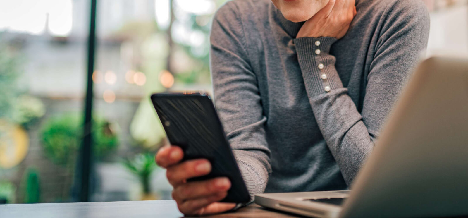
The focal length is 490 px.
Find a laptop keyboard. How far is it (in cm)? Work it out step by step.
Pixel: (330, 200)
Endpoints: (307, 200), (344, 200)
Size in pixels = 344 - 307 = 37 px
Physical size ≈ 4.9 cm
Distance from the camera = focal length * physical size / size in pixels = 490 * 4.9 / 37 = 64.9 cm
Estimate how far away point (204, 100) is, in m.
0.621
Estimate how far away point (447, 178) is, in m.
0.554
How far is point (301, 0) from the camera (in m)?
0.958
